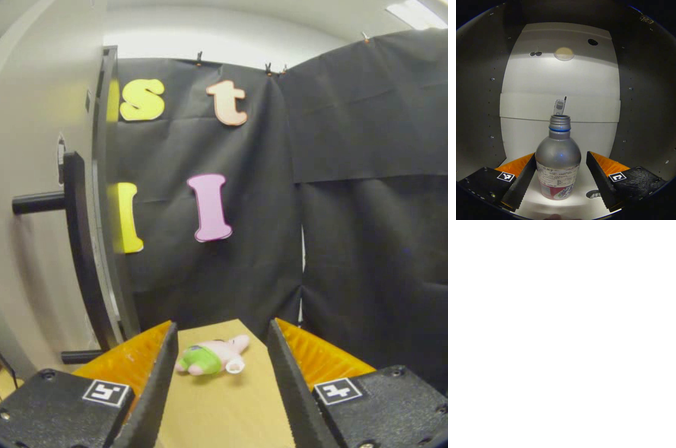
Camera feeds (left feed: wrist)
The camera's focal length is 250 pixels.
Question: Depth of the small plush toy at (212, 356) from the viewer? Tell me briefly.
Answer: Looks like 571 millimeters.

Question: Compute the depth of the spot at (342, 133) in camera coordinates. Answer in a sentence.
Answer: I'd say 865 millimeters.

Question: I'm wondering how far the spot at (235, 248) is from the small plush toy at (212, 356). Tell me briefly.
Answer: ~586 millimeters

